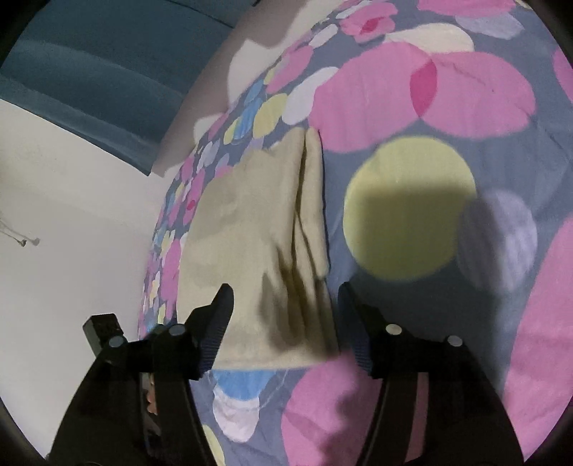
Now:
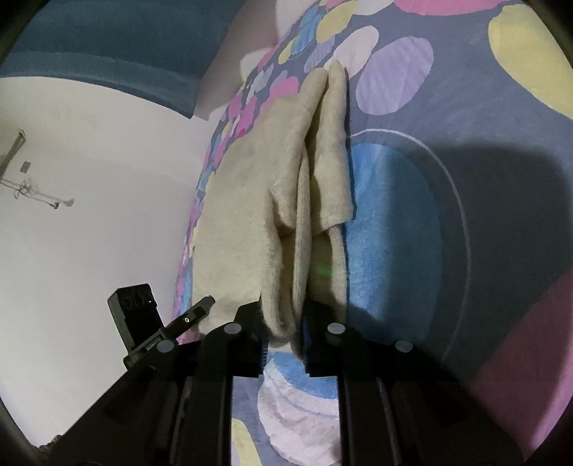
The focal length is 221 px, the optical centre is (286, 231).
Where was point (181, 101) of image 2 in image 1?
[142, 160]
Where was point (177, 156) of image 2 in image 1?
[135, 207]
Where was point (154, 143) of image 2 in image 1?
[115, 193]
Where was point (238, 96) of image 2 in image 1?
[190, 160]
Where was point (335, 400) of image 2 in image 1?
[247, 400]
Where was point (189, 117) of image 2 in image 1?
[147, 174]
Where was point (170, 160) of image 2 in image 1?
[128, 210]
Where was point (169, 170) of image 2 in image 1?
[128, 219]
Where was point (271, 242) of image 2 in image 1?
moved
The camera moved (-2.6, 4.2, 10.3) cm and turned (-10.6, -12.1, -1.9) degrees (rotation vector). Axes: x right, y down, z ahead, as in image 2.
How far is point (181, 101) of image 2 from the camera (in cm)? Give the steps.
In image 1: (142, 160)
Lens distortion: too large to triangulate
Depth by eye ~ 63.6 cm
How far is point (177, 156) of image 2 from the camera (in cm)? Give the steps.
In image 1: (135, 207)
Lens distortion: too large to triangulate
Depth by eye ~ 100.3 cm
